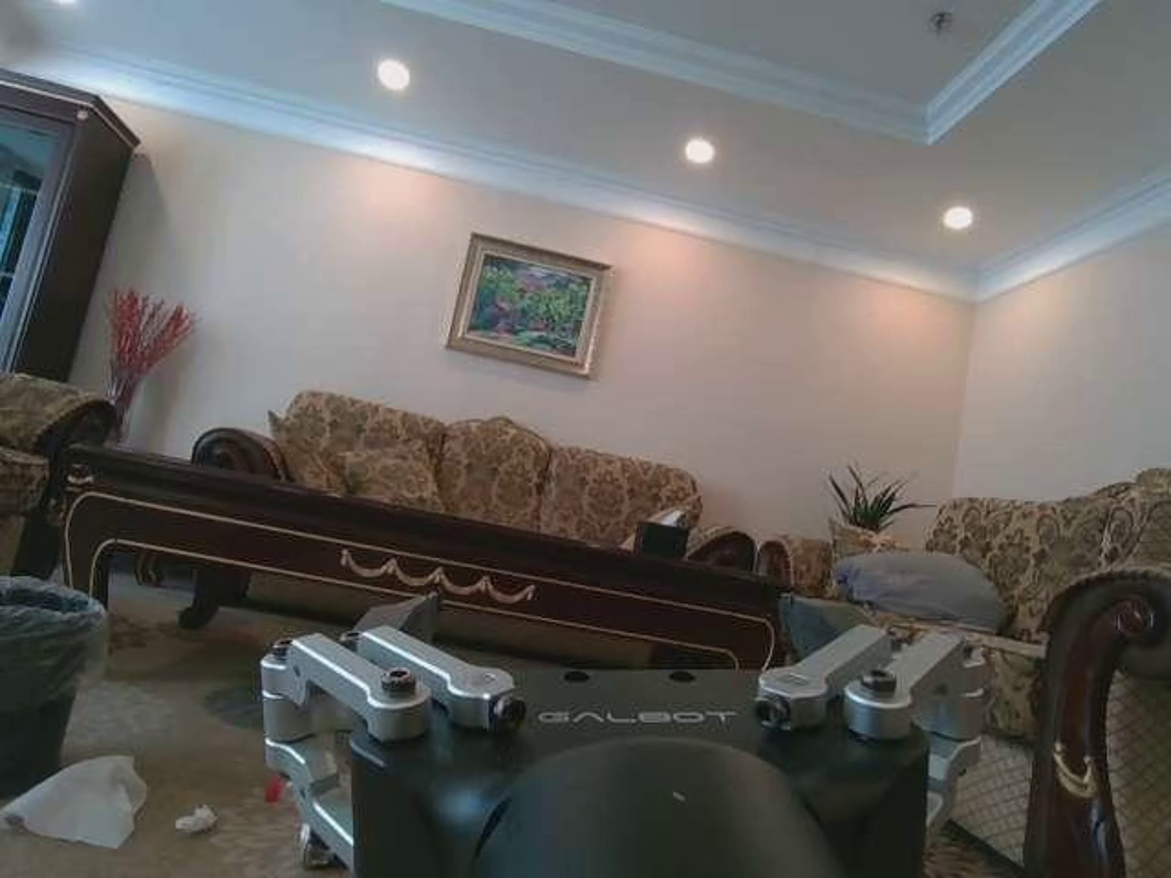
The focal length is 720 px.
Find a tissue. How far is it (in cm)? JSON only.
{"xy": [79, 798], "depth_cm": 93.5}
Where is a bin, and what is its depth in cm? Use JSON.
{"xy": [41, 679], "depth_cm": 95.2}
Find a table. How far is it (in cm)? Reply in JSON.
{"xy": [423, 569], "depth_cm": 157.9}
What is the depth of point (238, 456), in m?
2.59
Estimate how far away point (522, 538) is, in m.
1.59
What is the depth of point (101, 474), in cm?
150.1
